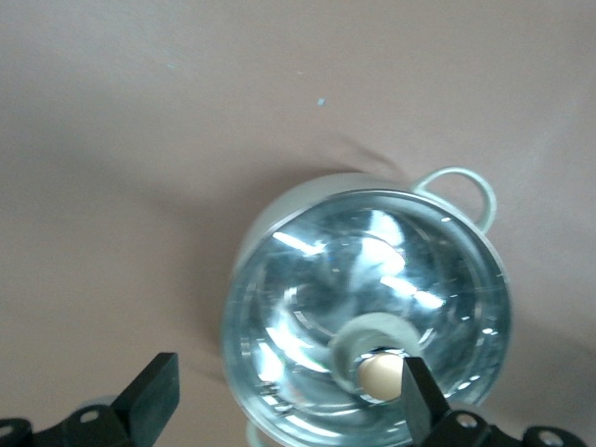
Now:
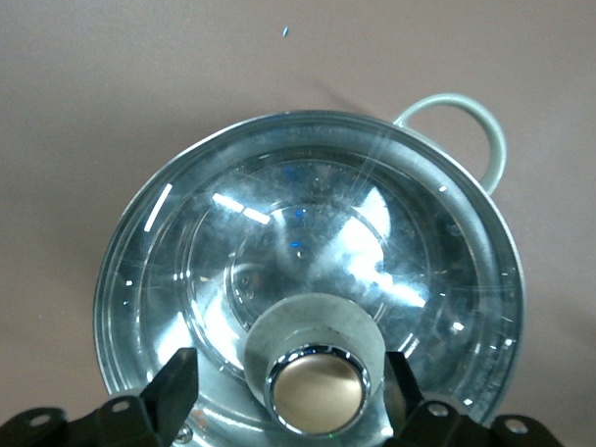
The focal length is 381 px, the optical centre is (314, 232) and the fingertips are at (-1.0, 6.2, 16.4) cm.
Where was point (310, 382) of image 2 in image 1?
[381, 370]
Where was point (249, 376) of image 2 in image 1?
[335, 370]
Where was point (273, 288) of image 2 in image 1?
[325, 301]
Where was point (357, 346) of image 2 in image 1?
[403, 345]
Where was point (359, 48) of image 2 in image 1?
[378, 111]
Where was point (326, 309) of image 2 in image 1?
[383, 323]
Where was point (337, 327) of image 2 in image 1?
[390, 334]
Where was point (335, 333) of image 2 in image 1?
[390, 338]
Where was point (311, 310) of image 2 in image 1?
[373, 324]
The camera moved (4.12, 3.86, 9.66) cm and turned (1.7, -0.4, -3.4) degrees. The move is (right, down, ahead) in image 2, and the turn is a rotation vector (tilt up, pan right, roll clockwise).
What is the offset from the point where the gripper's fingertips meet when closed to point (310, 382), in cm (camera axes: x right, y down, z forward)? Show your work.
In image 1: (381, 370)
Lens distortion: small
With the camera's turn undone = (381, 370) rotated by (-1.7, 0.4, 3.4) degrees = (376, 387)
Shift in x = 376 - 310 = 66 px
Pixels from centre = 376 - 314 = 62 px
Depth = (focal length × move right - pixels from centre × move ahead) / shift = (381 × 4.12 - 62 × 9.66) / 66 = (1569.72 - 598.92) / 66 = 970.8 / 66 = 14.7 cm
Right of the camera = (x - centre x) × depth / focal length = (310 - 314) × 14.7 / 381 = -0.2 cm
Down from the camera = (y - centre y) × depth / focal length = (382 - 232) × 14.7 / 381 = 5.8 cm
From the fingertips = (right, down, depth) - fingertips = (-0.2, 5.8, 14.7) - (-1.0, 6.2, 16.4) = (0.8, -0.4, -1.7) cm
If I closed now, would that point be between the fingertips? yes
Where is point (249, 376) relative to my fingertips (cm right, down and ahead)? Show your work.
In image 1: (335, 370)
Lens distortion: small
With the camera's turn undone = (335, 370) rotated by (-1.7, 0.4, 3.4) degrees = (329, 384)
Shift in x = 329 - 249 = 80 px
Pixels from centre = 329 - 314 = 15 px
Depth = (focal length × move right - pixels from centre × move ahead) / shift = (381 × 4.12 - 15 × 9.66) / 80 = (1569.72 - 144.9) / 80 = 1424.82 / 80 = 17.8 cm
Right of the camera = (x - centre x) × depth / focal length = (249 - 314) × 17.8 / 381 = -3.0 cm
Down from the camera = (y - centre y) × depth / focal length = (376 - 232) × 17.8 / 381 = 6.7 cm
From the fingertips = (right, down, depth) - fingertips = (-3.0, 6.7, 17.8) - (-1.0, 6.2, 16.4) = (-2.0, 0.5, 1.4) cm
If I closed now, would that point be between the fingertips? maybe
